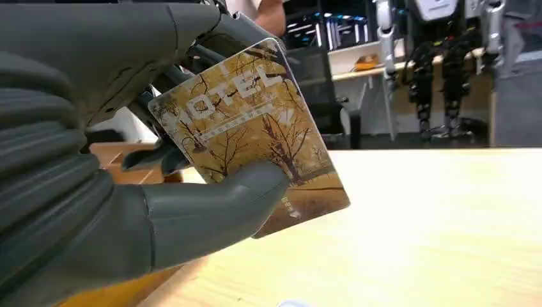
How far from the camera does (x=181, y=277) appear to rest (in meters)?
0.303

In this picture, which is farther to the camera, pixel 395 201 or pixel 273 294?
pixel 395 201

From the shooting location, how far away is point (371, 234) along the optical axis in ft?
0.982

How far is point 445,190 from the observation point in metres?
0.348

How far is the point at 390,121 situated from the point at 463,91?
94.7cm

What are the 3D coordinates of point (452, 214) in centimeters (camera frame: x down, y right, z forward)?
(6.2, 19.3, 30.0)

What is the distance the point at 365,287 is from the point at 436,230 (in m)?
0.107

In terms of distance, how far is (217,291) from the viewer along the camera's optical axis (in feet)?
0.888

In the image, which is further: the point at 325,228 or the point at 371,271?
the point at 325,228

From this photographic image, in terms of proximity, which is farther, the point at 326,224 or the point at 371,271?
the point at 326,224

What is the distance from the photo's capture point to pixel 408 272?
239 mm

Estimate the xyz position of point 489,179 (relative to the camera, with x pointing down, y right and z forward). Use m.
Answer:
(0.027, 0.272, 0.349)

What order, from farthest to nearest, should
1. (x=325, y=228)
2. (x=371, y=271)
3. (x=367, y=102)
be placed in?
(x=367, y=102) → (x=325, y=228) → (x=371, y=271)

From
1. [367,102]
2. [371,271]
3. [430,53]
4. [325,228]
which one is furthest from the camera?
[367,102]

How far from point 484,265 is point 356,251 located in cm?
10.6

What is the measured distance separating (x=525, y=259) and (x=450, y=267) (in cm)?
5.7

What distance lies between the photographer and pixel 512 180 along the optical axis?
338 mm

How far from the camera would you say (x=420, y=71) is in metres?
1.856

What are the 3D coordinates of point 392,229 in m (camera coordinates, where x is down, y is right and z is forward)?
(0.077, 0.125, 0.299)

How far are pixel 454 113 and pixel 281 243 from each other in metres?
2.091

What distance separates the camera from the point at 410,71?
6.208ft

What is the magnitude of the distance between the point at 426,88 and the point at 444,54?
25.0cm

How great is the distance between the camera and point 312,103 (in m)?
1.558
